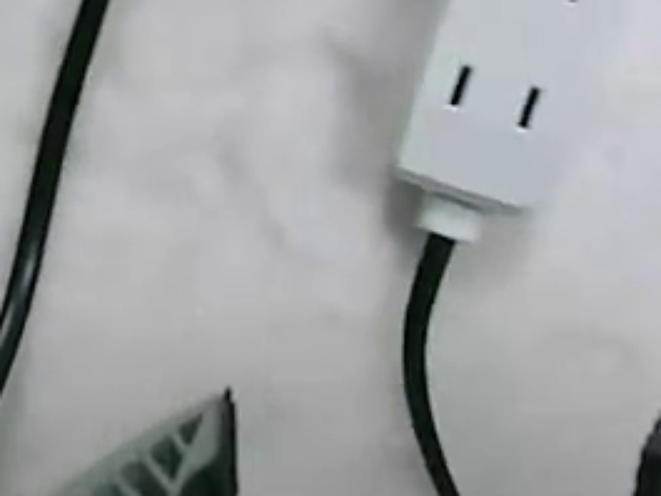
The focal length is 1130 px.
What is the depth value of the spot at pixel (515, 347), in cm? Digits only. 19.8
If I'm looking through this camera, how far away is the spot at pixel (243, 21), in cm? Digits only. 19.2
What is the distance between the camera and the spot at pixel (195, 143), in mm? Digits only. 196
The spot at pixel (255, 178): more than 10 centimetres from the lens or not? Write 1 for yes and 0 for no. 1
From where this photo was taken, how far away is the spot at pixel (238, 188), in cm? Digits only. 19.7
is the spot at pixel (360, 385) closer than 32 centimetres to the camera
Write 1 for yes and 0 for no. 1
